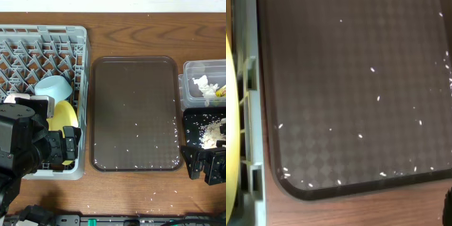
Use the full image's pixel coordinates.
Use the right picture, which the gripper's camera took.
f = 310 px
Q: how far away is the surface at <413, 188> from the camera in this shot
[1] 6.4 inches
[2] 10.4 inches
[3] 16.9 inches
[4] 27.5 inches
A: 3
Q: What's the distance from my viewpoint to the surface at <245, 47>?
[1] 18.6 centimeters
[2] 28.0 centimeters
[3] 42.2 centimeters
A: 2
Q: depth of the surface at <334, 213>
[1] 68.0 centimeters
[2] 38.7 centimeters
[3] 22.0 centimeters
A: 2
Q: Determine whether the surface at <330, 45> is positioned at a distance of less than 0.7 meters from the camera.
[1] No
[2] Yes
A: 2
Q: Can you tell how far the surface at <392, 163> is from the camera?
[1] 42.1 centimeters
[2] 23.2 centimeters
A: 1
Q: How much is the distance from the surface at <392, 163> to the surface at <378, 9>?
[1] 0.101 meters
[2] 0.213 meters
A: 2
